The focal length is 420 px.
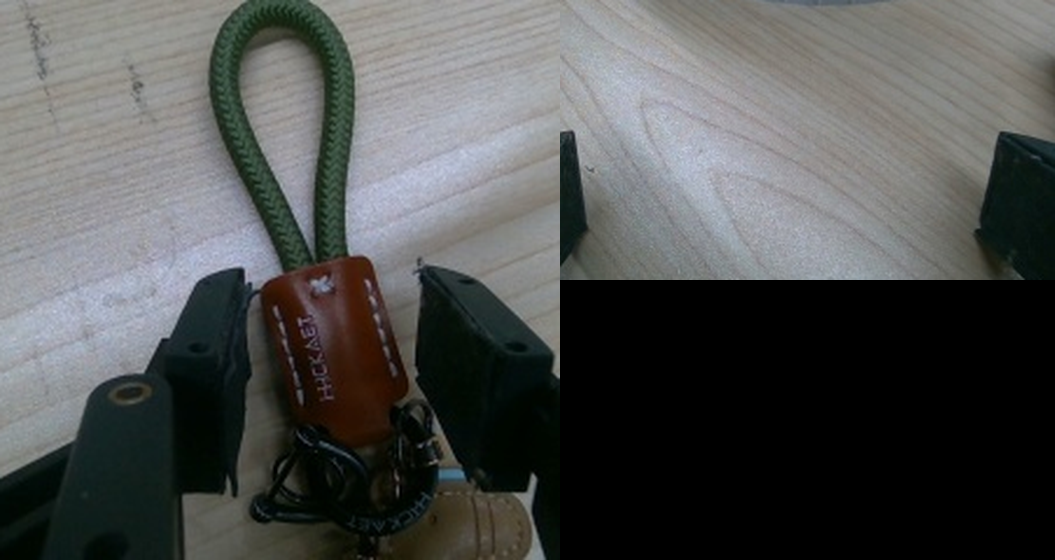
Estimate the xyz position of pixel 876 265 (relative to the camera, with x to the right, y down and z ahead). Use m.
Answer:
(0.015, 0.027, 0.095)

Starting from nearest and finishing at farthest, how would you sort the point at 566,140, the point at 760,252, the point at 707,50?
the point at 566,140, the point at 760,252, the point at 707,50

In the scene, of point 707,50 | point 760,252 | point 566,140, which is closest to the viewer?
point 566,140

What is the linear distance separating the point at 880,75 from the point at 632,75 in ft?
0.22

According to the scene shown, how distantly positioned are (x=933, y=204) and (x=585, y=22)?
107 mm

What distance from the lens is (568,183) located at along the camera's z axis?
71 mm

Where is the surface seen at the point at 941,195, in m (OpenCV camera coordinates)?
(0.031, 0.013, 0.104)

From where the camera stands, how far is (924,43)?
12.3 cm

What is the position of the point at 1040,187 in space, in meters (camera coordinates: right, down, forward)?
(0.038, 0.008, 0.076)

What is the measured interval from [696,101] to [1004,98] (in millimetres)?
82

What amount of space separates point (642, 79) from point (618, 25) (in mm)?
21

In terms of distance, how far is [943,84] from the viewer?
11.8 cm

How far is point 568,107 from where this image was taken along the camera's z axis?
0.10 meters

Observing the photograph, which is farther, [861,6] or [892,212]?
[861,6]

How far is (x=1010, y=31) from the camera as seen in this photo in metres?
0.13

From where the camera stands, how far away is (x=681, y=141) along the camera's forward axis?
0.10m

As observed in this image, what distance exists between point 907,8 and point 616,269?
0.350ft

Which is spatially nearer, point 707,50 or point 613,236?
point 613,236

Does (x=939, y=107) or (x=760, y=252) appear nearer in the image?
(x=760, y=252)

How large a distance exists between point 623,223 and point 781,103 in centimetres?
4.9

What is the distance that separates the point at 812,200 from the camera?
99mm

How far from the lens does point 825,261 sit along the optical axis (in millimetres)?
94

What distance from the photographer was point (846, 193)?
0.10 meters
